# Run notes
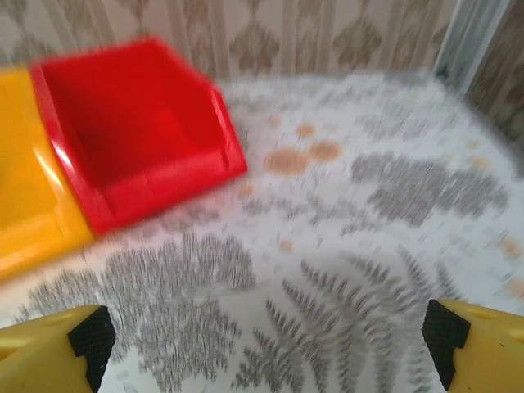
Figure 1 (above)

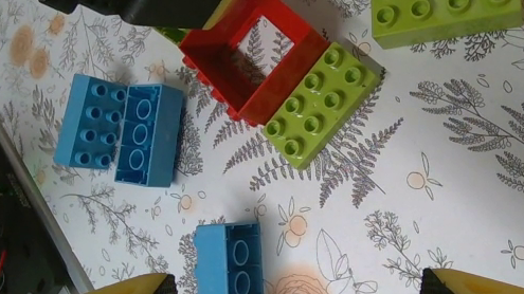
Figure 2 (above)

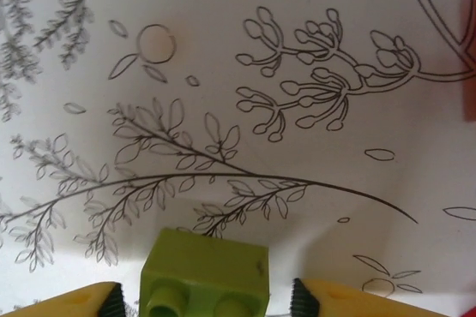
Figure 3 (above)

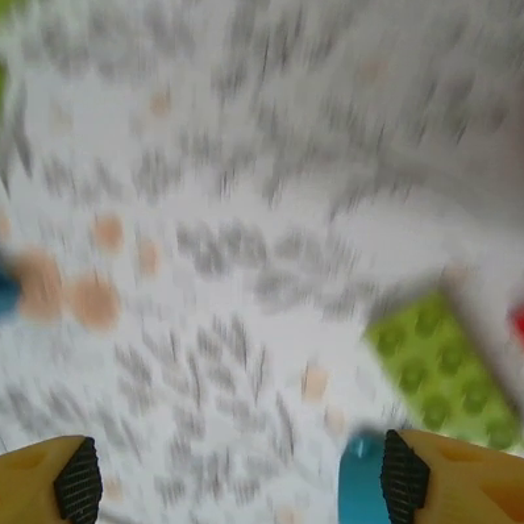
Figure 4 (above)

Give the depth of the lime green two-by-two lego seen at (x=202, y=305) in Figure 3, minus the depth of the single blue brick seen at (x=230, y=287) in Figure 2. -12.5 centimeters
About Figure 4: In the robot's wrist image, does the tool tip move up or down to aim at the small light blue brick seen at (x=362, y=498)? Down
